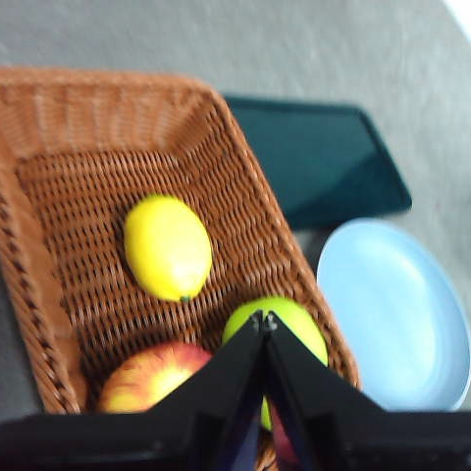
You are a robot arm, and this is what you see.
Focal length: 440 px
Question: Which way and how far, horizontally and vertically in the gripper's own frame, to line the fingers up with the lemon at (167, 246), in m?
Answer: To center the lemon at (167, 246) on the tool axis, the gripper moves 0.063 metres left and 0.036 metres down.

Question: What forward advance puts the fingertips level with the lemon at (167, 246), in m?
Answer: Depth-wise, along the approach, the lemon at (167, 246) lies in front of the fingers by 0.153 metres.

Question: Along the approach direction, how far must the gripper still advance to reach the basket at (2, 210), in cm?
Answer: The forward distance from the fingertips along the gripper's pointing direction to the basket at (2, 210) is 12.0 centimetres.

